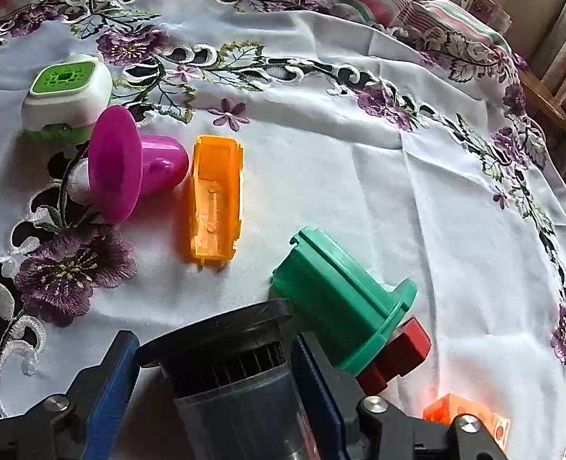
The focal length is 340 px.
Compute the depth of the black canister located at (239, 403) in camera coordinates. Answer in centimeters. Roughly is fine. approx. 9 centimeters
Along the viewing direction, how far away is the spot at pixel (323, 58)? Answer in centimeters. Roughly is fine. approx. 30 centimeters
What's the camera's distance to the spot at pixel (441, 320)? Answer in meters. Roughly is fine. approx. 0.18 meters
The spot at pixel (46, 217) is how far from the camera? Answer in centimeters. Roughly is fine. approx. 14 centimeters
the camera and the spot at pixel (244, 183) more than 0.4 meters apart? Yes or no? no
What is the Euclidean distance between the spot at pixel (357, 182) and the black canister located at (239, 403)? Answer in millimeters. approx. 167 millimeters
